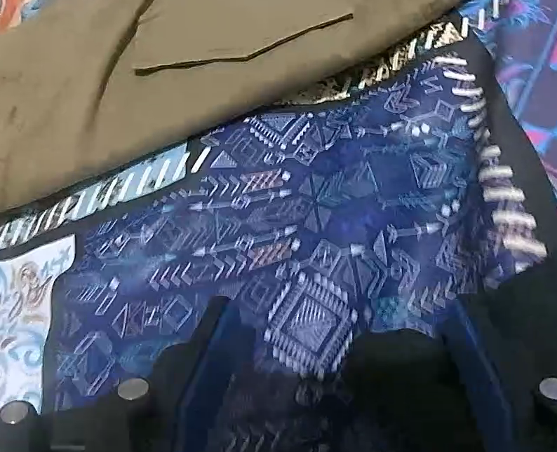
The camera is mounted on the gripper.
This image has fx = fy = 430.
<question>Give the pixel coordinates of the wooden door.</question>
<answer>not in the image</answer>
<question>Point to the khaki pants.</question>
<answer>(175, 40)</answer>
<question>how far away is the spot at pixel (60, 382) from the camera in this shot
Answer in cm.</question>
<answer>14.9</answer>
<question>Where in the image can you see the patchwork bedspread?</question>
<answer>(315, 236)</answer>
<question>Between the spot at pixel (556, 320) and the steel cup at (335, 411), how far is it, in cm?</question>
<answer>not in frame</answer>
